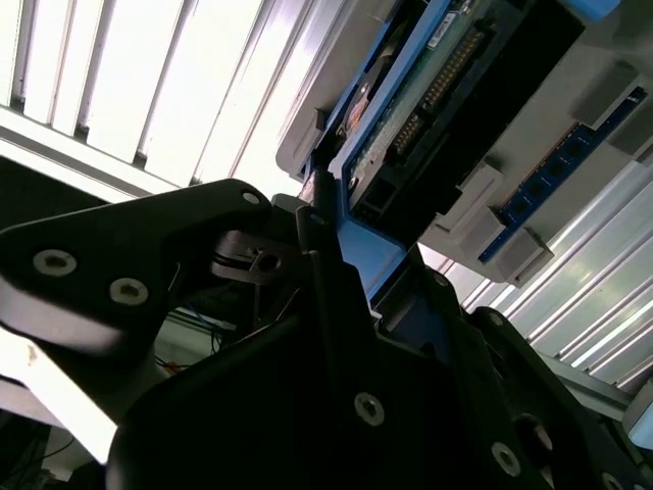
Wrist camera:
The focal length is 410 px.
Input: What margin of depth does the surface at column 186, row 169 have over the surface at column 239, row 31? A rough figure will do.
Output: 47mm
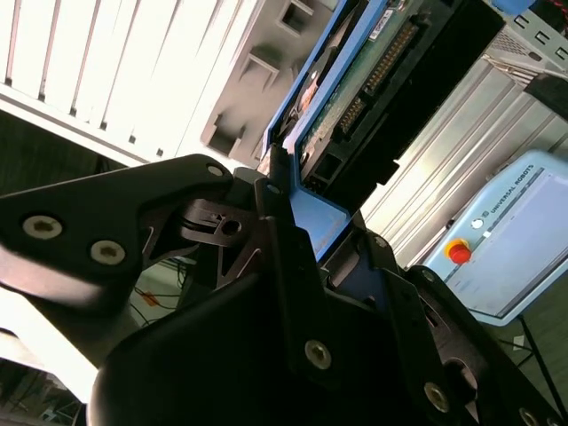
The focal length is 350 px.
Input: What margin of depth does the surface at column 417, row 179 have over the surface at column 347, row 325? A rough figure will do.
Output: 425mm
